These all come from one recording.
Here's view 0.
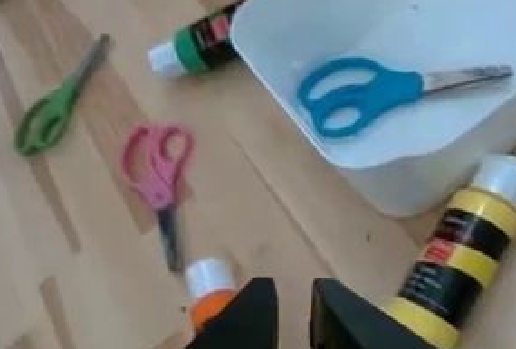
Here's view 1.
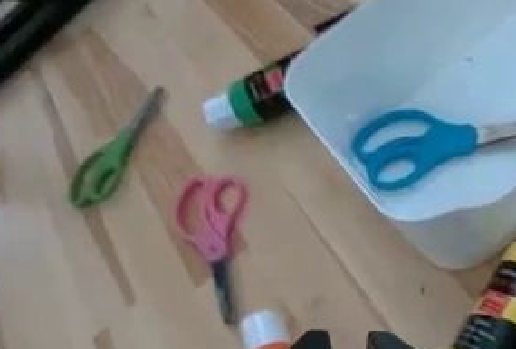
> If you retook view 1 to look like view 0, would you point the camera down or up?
Down.
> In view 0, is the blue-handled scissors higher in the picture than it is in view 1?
Yes.
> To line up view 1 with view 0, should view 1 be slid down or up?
Up.
